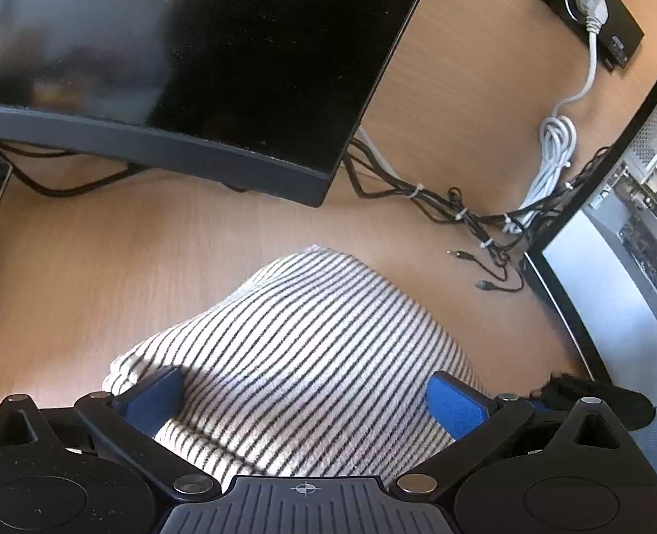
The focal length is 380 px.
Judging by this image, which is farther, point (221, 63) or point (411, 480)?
point (221, 63)

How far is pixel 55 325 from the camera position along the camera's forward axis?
0.17 metres

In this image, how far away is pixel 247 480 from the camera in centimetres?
6.0

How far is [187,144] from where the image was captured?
15.8 cm

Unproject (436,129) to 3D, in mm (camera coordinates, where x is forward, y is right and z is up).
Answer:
(405, 127, 159)

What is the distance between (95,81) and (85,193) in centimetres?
13.9

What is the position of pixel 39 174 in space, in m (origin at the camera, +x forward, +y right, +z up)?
(0.228, -0.230, 0.077)

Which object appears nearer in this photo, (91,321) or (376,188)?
(91,321)

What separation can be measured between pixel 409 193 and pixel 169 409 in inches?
14.78

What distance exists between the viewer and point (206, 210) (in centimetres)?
28.8

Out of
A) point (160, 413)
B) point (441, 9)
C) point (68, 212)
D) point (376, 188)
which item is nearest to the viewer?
point (160, 413)

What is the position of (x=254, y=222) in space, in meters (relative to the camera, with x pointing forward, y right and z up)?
(0.303, -0.060, 0.037)

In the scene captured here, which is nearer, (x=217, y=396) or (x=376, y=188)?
(x=217, y=396)

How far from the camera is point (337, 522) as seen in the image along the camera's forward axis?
5.0 cm

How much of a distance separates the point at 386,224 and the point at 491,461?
0.33 meters

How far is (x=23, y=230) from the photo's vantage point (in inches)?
7.62

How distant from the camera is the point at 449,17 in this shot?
0.30m

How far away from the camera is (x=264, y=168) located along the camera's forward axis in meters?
0.17

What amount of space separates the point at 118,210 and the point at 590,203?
0.52m

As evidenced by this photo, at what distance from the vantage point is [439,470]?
63mm

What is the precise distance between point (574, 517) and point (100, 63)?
0.21 m

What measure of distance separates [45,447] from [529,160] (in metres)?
0.56

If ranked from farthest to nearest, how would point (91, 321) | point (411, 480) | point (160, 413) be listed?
point (91, 321)
point (160, 413)
point (411, 480)
